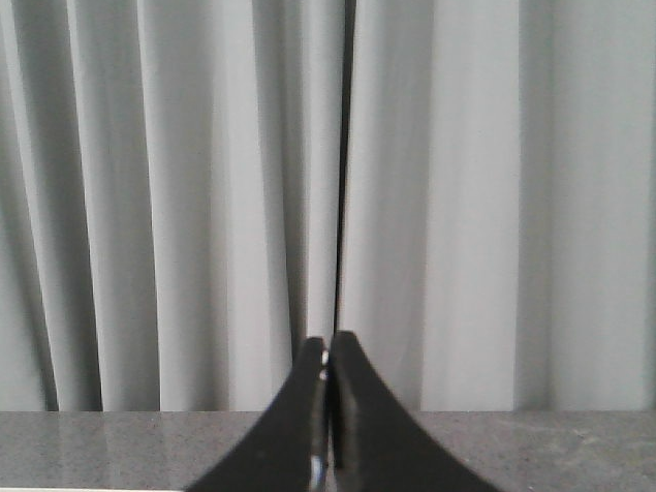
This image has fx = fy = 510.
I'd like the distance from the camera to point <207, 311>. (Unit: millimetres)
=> I'd say 725 mm.
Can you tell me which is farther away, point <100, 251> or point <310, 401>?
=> I think point <100, 251>.
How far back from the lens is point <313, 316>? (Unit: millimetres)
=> Approximately 681 mm.
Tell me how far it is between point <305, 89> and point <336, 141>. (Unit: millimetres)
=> Estimated: 84 mm.
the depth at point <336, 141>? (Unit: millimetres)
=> It's about 662 mm away.
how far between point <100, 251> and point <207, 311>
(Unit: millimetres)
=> It comes to 165 mm.
